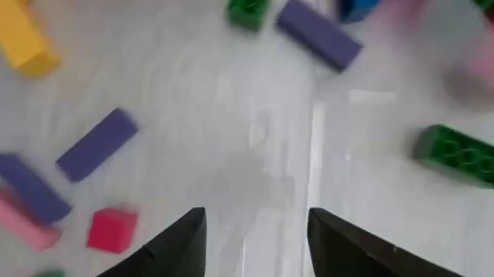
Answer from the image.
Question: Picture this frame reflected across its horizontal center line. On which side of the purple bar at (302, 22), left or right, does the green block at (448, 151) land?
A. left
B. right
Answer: B

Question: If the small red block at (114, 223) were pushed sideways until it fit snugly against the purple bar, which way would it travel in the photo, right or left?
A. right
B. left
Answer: A

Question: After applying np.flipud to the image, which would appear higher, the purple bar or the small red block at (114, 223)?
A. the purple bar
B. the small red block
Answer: B

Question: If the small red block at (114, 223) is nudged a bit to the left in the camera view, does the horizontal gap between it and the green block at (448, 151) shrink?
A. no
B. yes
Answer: A

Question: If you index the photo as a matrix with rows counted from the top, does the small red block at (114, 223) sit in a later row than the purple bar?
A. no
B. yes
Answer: B

